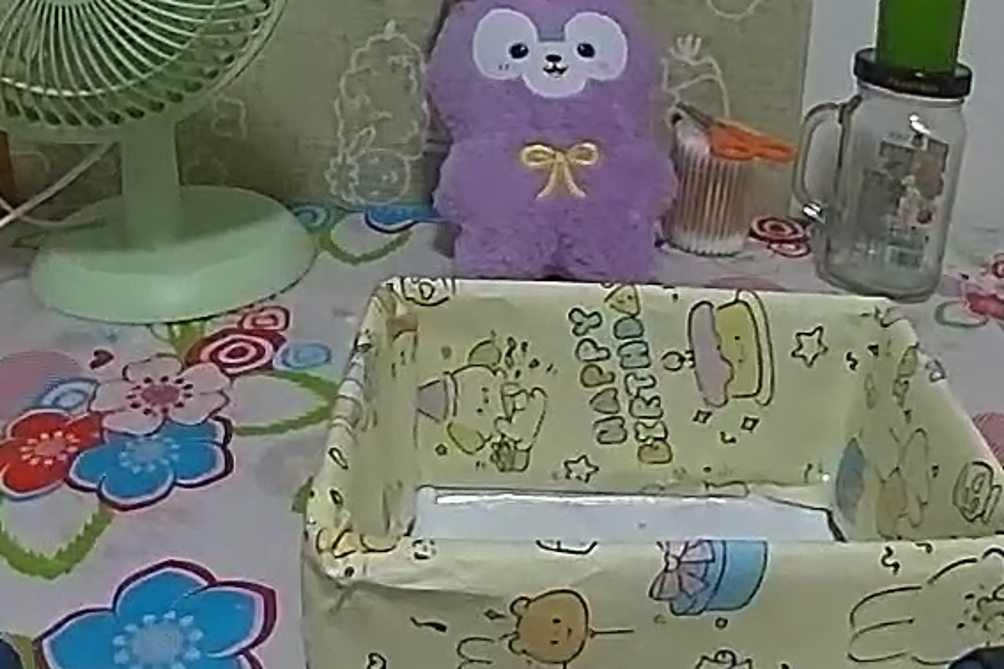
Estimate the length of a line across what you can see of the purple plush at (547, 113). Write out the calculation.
Physical size ≈ 12.6 cm
Opposite edges: (443, 120), (657, 106)
Size in the image = √((657 - 443)² + (120 - 106)²) = 214 px
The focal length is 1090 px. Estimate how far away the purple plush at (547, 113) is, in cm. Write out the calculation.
Depth = focal length · physical size / size in the image = 1090 · 12.6 / 214 = 64.2 cm
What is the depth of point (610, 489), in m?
0.420
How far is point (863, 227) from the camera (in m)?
0.620
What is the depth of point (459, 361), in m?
0.403
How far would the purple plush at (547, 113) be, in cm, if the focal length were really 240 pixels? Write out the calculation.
Depth = focal length · physical size / size in the image = 240 · 12.6 / 214 = 14.1 cm
